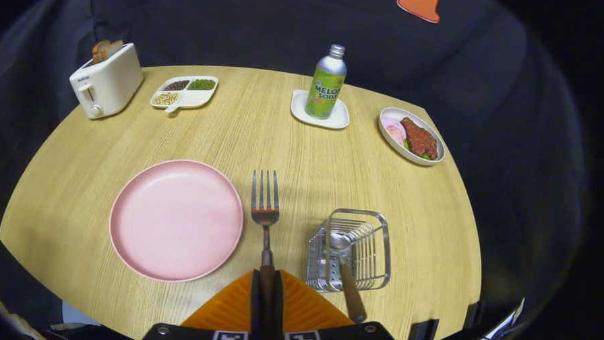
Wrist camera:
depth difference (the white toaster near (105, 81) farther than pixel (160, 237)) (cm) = 4.9
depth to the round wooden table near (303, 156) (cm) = 40.8
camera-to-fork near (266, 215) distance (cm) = 18.3
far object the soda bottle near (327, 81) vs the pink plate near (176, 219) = soda bottle
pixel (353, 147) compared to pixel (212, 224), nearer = pixel (212, 224)
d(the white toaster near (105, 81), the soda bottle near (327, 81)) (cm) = 47.8
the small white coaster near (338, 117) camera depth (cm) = 50.1
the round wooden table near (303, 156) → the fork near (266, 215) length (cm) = 23.9
